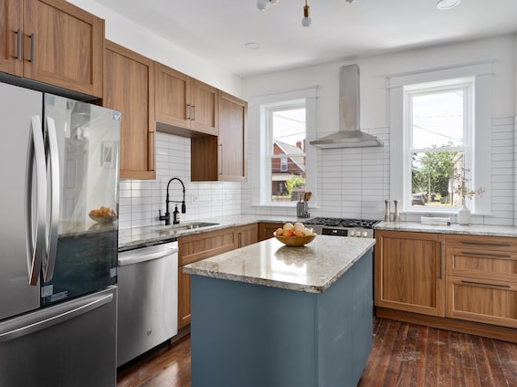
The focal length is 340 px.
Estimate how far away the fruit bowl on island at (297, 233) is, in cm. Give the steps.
Opposite edges: (273, 233), (316, 234)
Real size ≈ 27.1 cm
Apparent size = √((316 − 273)² + (234 − 233)²) = 43 px
Depth = focal length × real size ÷ apparent size = 340 × 27.1 ÷ 43 = 214.3 cm
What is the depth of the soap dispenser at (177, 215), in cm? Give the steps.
Opposite edges: (176, 204), (176, 224)
Real size ≈ 20.4 cm
Apparent size = 224 − 204 = 20 px
Depth = focal length × real size ÷ apparent size = 340 × 20.4 ÷ 20 = 346.8 cm
